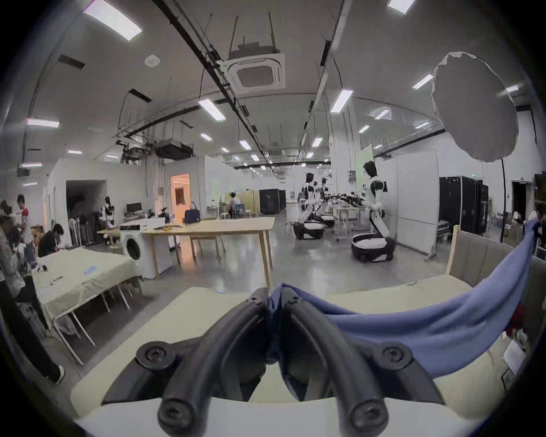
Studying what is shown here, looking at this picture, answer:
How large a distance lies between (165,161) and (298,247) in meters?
7.356

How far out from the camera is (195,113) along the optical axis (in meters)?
5.494

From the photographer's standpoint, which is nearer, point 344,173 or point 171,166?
point 344,173

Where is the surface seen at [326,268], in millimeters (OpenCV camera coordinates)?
(748, 697, 2149)

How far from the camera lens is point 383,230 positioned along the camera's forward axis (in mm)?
2119

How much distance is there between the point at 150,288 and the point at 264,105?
705.5 centimetres

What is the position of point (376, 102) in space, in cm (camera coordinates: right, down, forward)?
(431.7, -491.5, 469.8)

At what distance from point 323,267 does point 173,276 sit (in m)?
2.207

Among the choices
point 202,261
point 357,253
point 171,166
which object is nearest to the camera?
point 357,253

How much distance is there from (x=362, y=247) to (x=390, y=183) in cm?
172.8

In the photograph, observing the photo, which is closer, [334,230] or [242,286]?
[242,286]

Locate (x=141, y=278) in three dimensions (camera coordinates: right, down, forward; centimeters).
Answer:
(-143.5, 65.2, 130.5)

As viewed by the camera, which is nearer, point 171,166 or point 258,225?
point 258,225

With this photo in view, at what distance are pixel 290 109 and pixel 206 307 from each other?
747.7 centimetres

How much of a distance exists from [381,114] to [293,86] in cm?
445.0

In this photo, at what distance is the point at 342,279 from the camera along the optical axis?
1801mm

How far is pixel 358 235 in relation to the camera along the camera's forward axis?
2.395 m

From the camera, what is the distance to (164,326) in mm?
571

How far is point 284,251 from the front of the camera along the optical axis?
10.004 ft

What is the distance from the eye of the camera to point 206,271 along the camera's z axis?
2.224 meters

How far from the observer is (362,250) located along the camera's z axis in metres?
2.123

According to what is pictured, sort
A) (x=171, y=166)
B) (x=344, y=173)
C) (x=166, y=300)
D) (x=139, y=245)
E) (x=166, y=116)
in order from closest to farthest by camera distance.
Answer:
(x=166, y=300) → (x=139, y=245) → (x=166, y=116) → (x=344, y=173) → (x=171, y=166)

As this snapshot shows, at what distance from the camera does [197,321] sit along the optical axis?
2.147 feet
